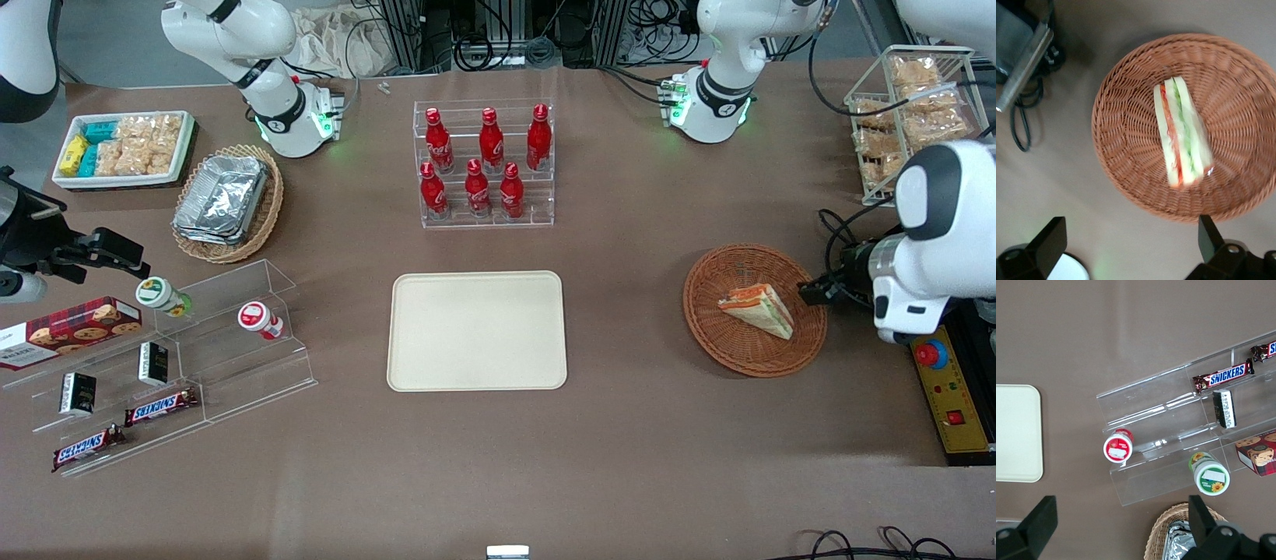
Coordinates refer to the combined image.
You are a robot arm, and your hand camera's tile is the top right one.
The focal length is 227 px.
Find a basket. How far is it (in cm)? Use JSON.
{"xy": [1256, 76], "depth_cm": 29.3}
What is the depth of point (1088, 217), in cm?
50.5
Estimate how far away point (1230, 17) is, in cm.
30.5
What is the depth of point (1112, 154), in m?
0.377
